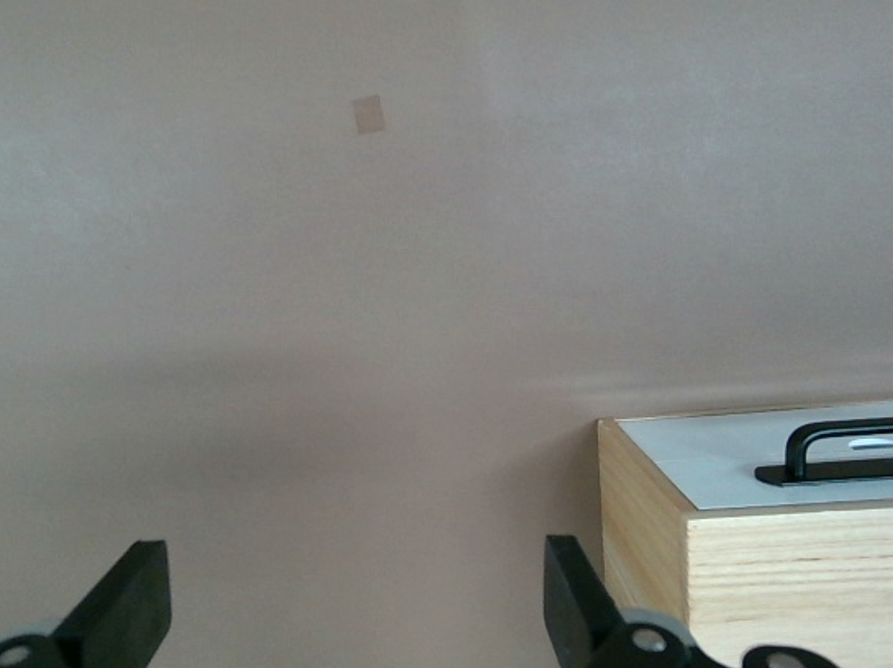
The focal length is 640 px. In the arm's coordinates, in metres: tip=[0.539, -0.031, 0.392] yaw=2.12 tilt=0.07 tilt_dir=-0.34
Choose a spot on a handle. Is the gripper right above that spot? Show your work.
Handle: at (797, 470)
Going straight down, the gripper lands at: (414, 319)
Error right in the picture ≈ 0.244 m
Error up in the picture ≈ -0.072 m
Picture right, in the arm's axes = (cos(yaw), sin(yaw)) = (cos(2.12), sin(2.12)) = (-0.522, 0.853)
Picture up, in the arm's axes = (-sin(yaw), cos(yaw)) = (-0.853, -0.522)
Move = error right × picture right + error up × picture up = 0.244 × (-0.522, 0.853) + (-0.072) × (-0.853, -0.522) = (-0.066, 0.246) m
New position = tip + move = (0.539, -0.031) + (-0.066, 0.246) = (0.473, 0.215) m
Distance to move = √((-0.066)² + 0.246²) = 0.255 m
Lined up (within 0.02 m)? 0.255 ≥ 0.02, so no
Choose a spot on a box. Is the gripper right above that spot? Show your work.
Box: at (749, 560)
Going straight down, the gripper lands at: (414, 319)
Error right in the picture ≈ 0.195 m
Error up in the picture ≈ -0.108 m
Picture right, in the arm's axes = (cos(yaw), sin(yaw)) = (cos(2.12), sin(2.12)) = (-0.522, 0.853)
Picture up, in the arm's axes = (-sin(yaw), cos(yaw)) = (-0.853, -0.522)
Move = error right × picture right + error up × picture up = 0.195 × (-0.522, 0.853) + (-0.108) × (-0.853, -0.522) = (-0.010, 0.223) m
New position = tip + move = (0.539, -0.031) + (-0.010, 0.223) = (0.529, 0.192) m
Distance to move = √((-0.010)² + 0.223²) = 0.223 m
Lined up (within 0.02 m)? 0.223 ≥ 0.02, so no
